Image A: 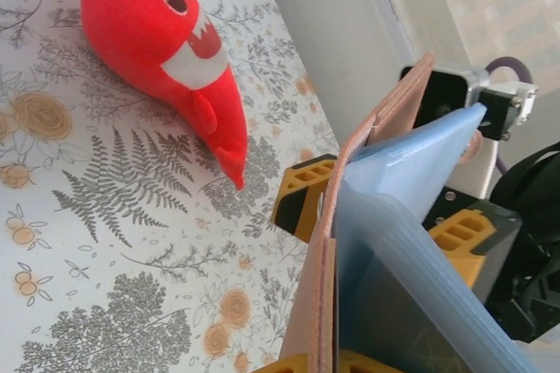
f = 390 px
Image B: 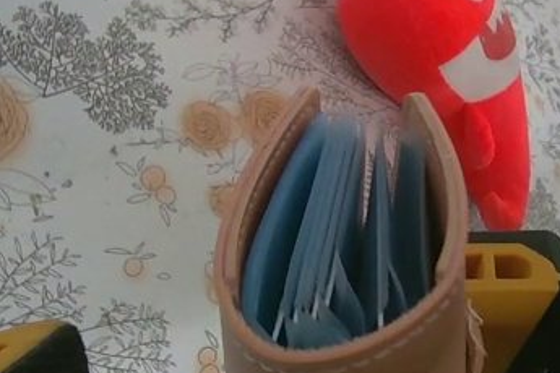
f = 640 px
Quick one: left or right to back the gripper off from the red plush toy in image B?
left
